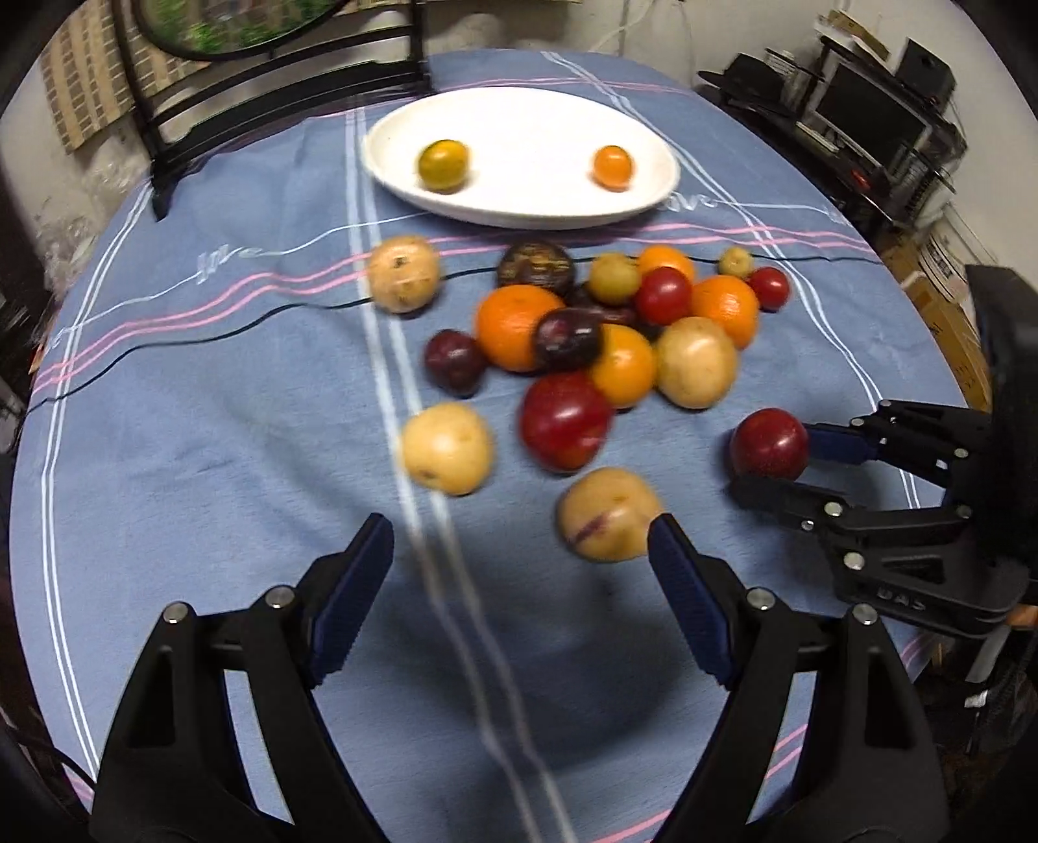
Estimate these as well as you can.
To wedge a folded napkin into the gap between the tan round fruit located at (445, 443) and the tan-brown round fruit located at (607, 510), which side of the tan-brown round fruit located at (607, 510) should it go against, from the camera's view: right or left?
left
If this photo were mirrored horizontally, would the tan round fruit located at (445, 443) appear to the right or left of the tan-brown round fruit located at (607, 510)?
right
